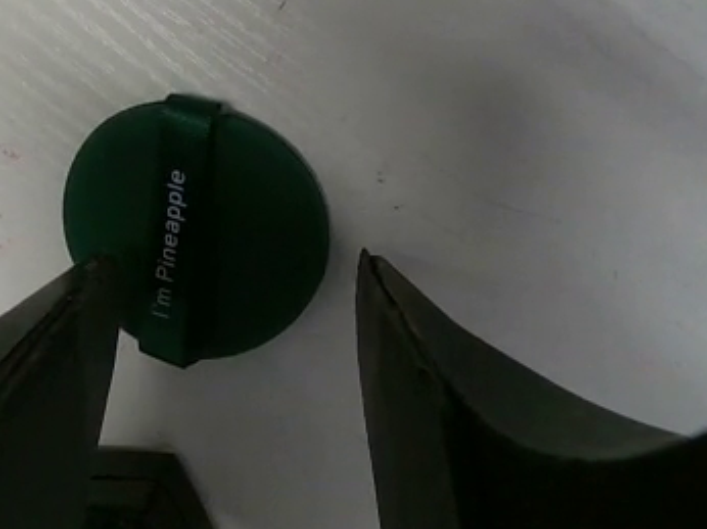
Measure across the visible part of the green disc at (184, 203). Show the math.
Physical size ≈ 5.2 cm
Opposite edges: (118, 115), (279, 331)
Size in pixels = √((279 − 118)² + (331 − 115)²) = 269 px
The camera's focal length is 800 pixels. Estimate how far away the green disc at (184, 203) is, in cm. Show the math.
Distance from the camera = focal length × physical size / size in pixels = 800 × 5.2 / 269 = 15.5 cm
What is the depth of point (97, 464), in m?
0.173
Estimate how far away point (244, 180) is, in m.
0.147
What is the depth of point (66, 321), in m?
0.108
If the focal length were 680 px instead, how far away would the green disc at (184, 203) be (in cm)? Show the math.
Distance from the camera = focal length × physical size / size in pixels = 680 × 5.2 / 269 = 13.1 cm
